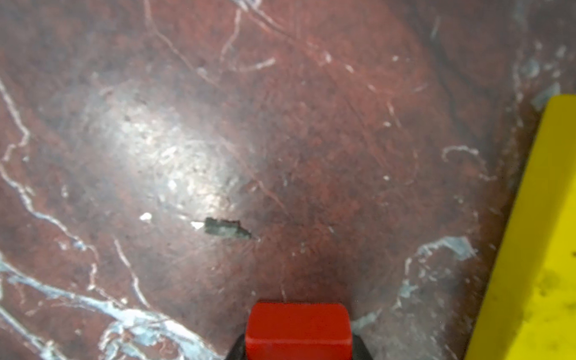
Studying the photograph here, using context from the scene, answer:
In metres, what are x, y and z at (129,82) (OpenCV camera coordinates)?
(-0.041, -0.023, 0.076)

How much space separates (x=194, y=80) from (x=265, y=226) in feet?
0.14

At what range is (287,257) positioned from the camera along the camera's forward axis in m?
0.09

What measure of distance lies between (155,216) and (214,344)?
4.7 centimetres

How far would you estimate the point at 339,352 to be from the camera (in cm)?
7.7

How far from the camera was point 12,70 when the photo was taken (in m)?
0.08

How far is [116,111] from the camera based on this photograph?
78mm

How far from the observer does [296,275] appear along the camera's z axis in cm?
8.9

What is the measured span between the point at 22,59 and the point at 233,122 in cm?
5.6

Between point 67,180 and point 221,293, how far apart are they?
5.5 centimetres

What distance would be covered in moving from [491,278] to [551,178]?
0.105 ft

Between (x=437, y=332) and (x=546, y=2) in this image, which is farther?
(x=437, y=332)

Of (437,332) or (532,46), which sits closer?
(532,46)

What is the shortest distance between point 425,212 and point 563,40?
50mm

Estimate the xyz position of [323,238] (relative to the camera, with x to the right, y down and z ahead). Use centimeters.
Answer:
(1.1, 1.6, 8.5)

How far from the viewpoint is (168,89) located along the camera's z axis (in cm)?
7.6

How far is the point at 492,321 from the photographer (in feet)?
0.27

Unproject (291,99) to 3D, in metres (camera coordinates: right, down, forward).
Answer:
(0.001, -0.020, 0.075)

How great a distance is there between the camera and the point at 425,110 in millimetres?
74

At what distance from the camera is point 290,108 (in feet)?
0.25
